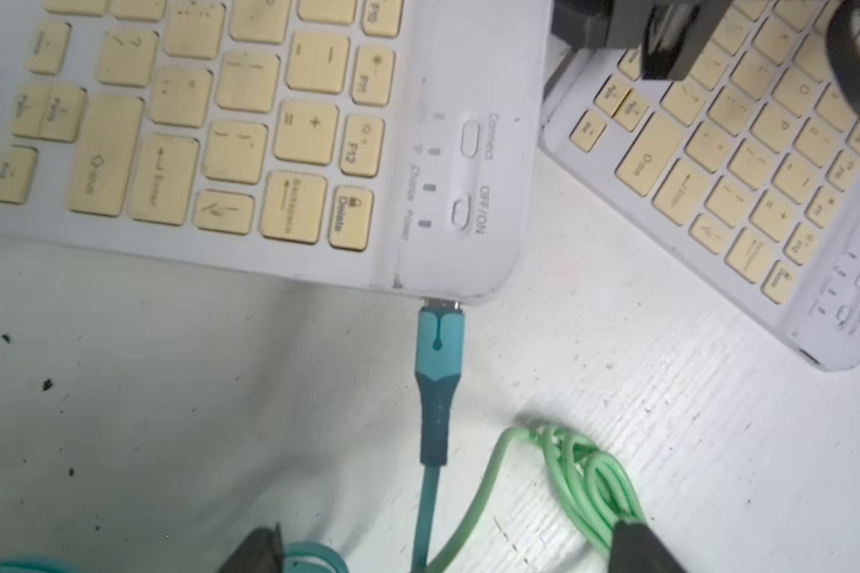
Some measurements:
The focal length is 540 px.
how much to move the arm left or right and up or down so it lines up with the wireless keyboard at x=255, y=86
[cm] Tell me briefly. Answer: Just 5.3 centimeters to the left and 5.8 centimeters up.
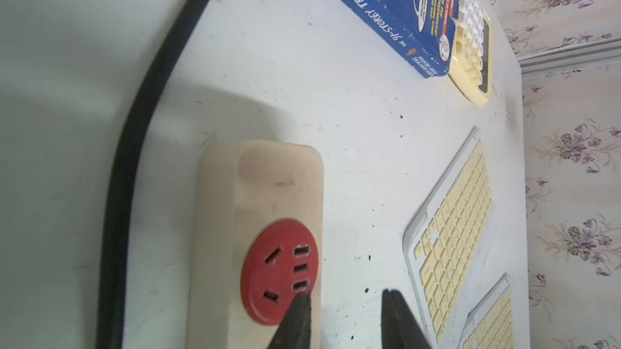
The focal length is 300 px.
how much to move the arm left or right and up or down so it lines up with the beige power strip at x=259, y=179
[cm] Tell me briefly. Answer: Just 3.5 centimeters to the left and 2.3 centimeters up.
